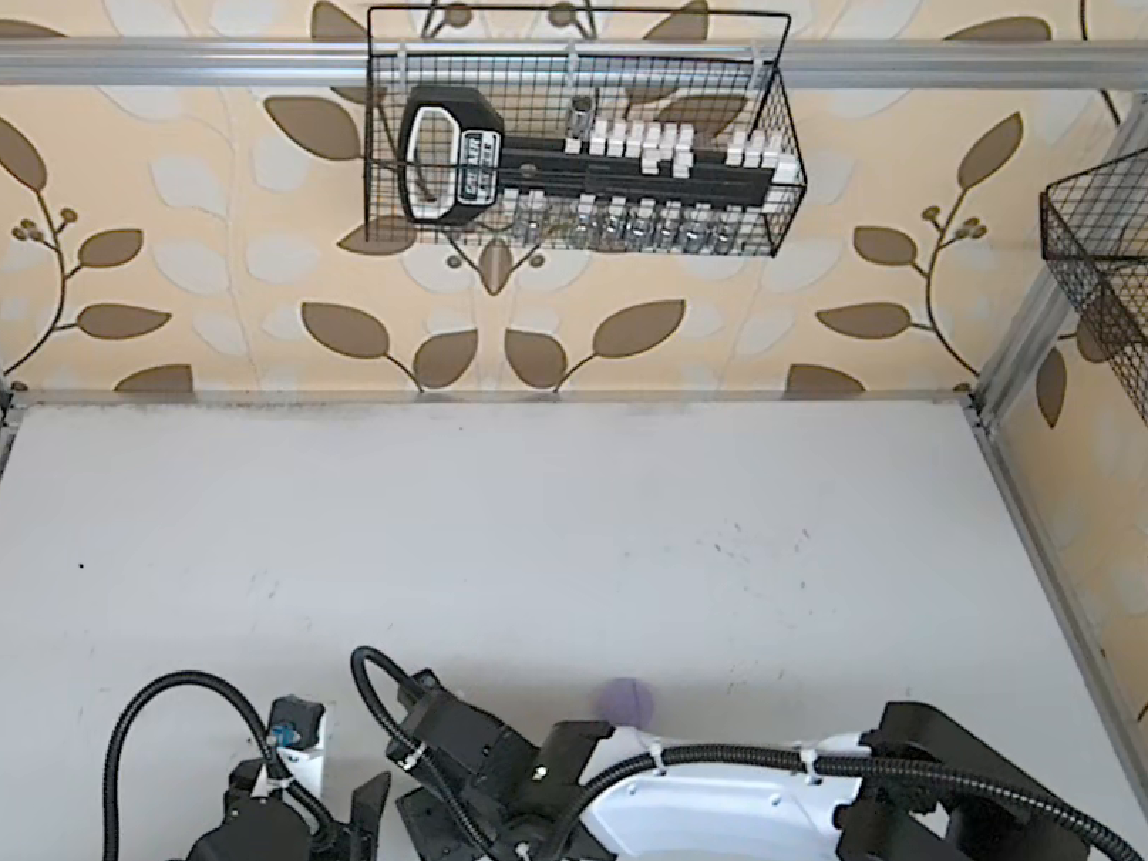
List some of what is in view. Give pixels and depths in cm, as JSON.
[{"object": "black tool rack with handle", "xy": [458, 160], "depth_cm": 84.7}]
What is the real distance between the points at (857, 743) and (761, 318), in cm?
74.8
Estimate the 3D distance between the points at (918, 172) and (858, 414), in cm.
29.3
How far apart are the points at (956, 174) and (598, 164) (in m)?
0.437
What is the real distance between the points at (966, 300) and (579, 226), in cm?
53.5
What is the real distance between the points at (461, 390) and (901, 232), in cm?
50.4
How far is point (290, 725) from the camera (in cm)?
70.6
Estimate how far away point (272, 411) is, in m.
1.223
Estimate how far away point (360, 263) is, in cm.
111.1
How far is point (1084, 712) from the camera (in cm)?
97.7
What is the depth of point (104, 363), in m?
1.232
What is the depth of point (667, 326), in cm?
118.7
